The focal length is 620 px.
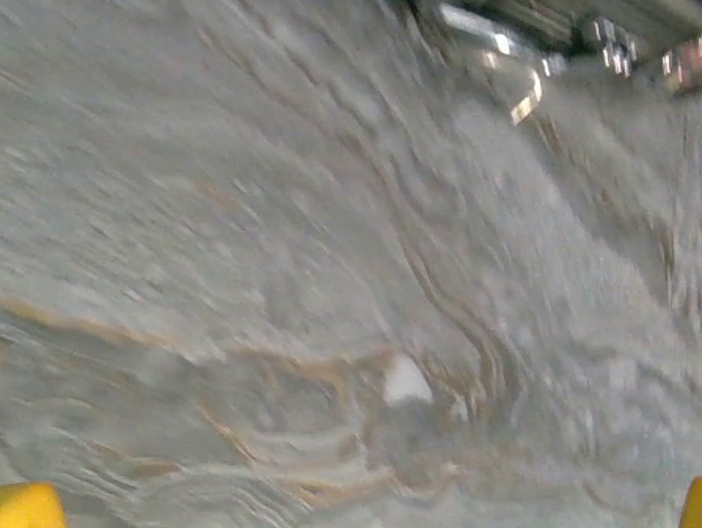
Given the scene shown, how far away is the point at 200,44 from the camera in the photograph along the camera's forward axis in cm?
20.8

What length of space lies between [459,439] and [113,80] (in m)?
0.17

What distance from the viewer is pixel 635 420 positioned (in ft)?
0.96

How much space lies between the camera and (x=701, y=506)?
86 mm

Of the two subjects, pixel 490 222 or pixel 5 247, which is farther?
pixel 490 222

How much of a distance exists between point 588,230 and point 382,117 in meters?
0.13

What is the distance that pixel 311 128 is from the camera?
8.89 inches

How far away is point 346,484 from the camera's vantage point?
0.663 feet

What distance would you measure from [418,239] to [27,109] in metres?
0.14

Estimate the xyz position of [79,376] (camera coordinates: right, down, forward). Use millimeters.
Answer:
(-73, 30, 166)

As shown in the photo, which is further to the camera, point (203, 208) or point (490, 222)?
point (490, 222)

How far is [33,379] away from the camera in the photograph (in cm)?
16.0

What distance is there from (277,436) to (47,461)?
6.6 cm

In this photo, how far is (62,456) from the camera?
16.0 centimetres

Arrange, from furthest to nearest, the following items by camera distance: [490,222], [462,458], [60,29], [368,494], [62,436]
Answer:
[490,222] → [462,458] → [368,494] → [60,29] → [62,436]

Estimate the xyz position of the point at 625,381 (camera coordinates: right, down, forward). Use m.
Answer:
(0.134, 0.057, 0.296)

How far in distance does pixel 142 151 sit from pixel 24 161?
3.3 cm

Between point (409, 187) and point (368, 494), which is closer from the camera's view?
point (368, 494)

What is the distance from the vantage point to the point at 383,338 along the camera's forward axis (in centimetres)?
22.3

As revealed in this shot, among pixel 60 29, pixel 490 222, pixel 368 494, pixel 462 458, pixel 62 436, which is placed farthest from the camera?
pixel 490 222

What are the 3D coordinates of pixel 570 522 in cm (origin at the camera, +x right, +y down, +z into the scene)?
(9.3, 10.9, 25.5)

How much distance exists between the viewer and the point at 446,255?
249mm

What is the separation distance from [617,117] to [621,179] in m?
0.04
